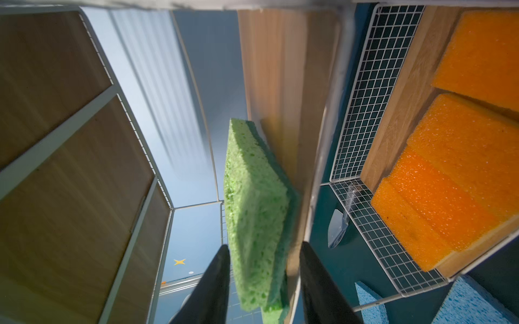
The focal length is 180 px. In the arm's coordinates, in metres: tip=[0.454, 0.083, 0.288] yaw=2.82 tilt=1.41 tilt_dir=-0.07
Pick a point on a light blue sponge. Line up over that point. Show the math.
Light blue sponge: at (469, 305)
Going straight down, the gripper lands at: (304, 242)
Offset right in the picture ~ 0.035 m
Offset up in the picture ~ -0.191 m
Picture right, in the arm's axes = (cos(yaw), sin(yaw)) = (cos(2.82), sin(2.82)) = (-0.949, 0.316)
Picture up, in the arm's axes = (-sin(yaw), cos(yaw)) = (-0.316, -0.949)
Move = offset right * picture right + offset up * picture up = 0.035 * (-0.949, 0.316) + (-0.191) * (-0.316, -0.949) = (0.027, 0.192) m
Goal = tip + move = (0.454, 0.083) + (0.027, 0.192) = (0.481, 0.275) m
Length of the move = sqrt(0.027**2 + 0.192**2) = 0.194 m
Lined up before the move (within 0.02 m)? 0.194 >= 0.02, so no
